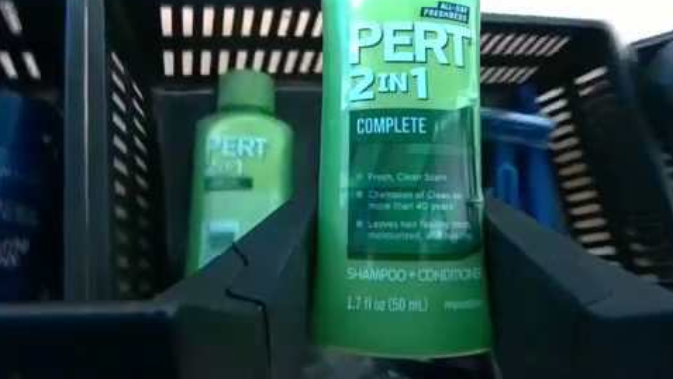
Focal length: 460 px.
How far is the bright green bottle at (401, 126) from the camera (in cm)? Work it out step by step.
Actual size ≈ 3.3 cm
Endpoints: (323, 126), (479, 126)
Size in pixels = 479 - 323 = 156 px
Distance = focal length × actual size / size in pixels = 460 × 3.3 / 156 = 9.7 cm
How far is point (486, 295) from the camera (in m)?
0.09
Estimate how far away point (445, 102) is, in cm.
9.1
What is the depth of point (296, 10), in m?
0.17
